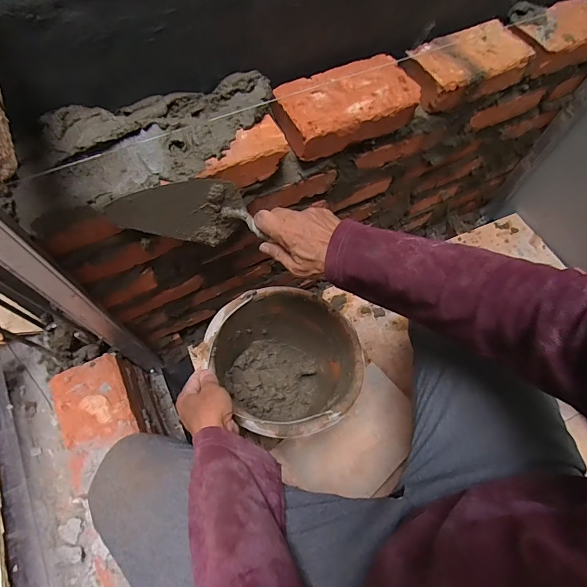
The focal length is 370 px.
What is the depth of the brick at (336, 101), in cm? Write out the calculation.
Edge pixels: (280, 128), (418, 85)
Real size ≈ 20.2 cm
Apparent size = √((418 − 280)² + (128 − 85)²) = 145 px
Depth = focal length × real size ÷ apparent size = 370 × 20.2 ÷ 145 = 51.5 cm
